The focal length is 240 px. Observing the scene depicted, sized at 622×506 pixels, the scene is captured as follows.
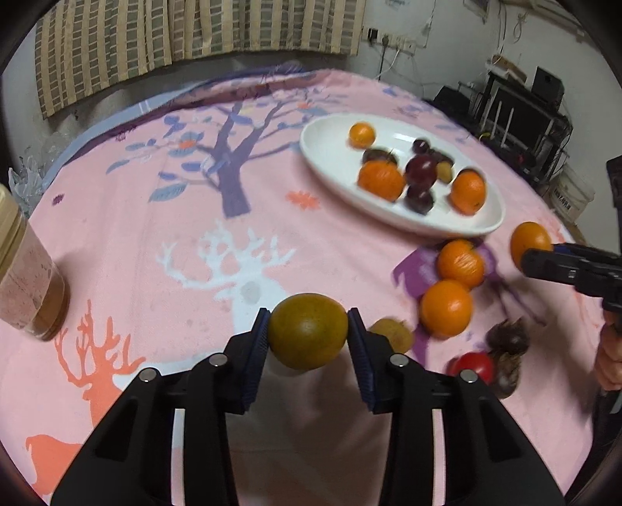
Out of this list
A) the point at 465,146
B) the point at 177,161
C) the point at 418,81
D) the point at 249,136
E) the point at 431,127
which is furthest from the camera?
the point at 418,81

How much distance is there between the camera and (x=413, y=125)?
415 mm

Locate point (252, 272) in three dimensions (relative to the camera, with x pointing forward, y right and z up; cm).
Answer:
(16.5, -3.9, -1.1)

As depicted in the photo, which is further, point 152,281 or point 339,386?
point 152,281

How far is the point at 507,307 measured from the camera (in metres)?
0.163

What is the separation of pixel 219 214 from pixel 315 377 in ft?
0.501

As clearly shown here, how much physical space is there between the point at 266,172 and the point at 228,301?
0.149 metres

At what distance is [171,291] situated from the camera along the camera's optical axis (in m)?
0.147

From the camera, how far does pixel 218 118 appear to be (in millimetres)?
335

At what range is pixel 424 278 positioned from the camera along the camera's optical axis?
0.175m

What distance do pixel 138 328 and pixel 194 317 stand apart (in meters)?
0.044

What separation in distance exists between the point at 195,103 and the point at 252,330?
46.8cm

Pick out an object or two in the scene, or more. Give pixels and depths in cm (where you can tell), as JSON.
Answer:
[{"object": "small brownish fruit", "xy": [393, 333]}, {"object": "red tomato", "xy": [470, 366]}, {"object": "plate", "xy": [331, 156], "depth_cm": 26.1}, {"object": "cream-lidded jar", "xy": [23, 265]}, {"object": "greenish-yellow round fruit", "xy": [308, 331], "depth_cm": 10.0}]

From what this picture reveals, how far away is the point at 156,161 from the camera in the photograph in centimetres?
24.9

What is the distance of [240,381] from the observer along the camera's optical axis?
0.069 m

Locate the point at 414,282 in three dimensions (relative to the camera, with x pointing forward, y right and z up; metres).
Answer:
(0.172, 0.083, -0.020)

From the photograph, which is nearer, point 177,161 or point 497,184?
point 177,161

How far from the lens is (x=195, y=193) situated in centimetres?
21.4
